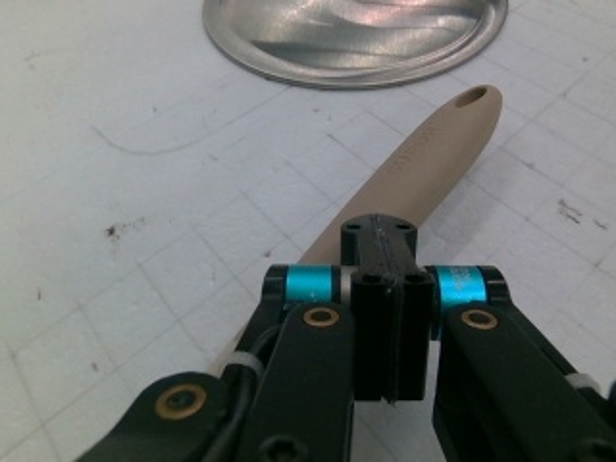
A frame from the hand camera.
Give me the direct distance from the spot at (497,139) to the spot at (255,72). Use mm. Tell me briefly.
It comes to 102mm.
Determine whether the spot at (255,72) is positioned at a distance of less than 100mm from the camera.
no
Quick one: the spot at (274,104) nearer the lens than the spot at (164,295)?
no
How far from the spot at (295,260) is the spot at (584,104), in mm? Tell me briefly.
Best guess: 126mm.
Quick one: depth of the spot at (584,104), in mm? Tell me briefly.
Roughly 153mm from the viewpoint.
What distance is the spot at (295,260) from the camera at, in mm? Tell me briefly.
Estimated at 125mm.
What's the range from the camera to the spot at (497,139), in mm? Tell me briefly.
Somewhere near 147mm.
